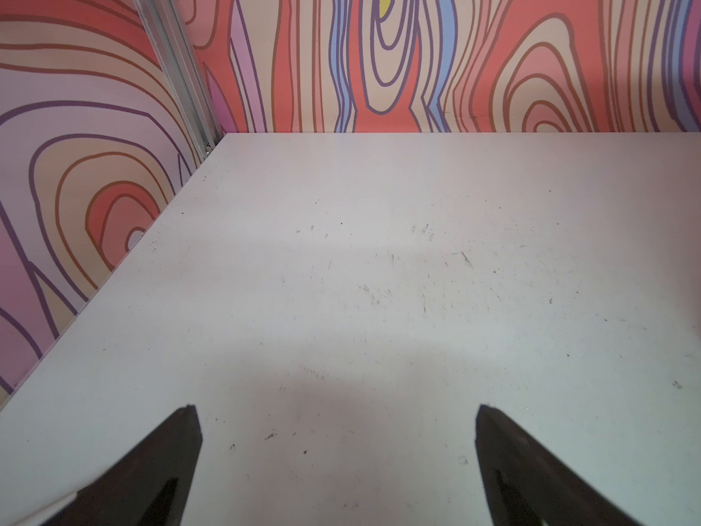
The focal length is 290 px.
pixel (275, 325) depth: 0.21 m
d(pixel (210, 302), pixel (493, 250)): 0.23 m
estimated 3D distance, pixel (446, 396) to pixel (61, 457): 0.23 m
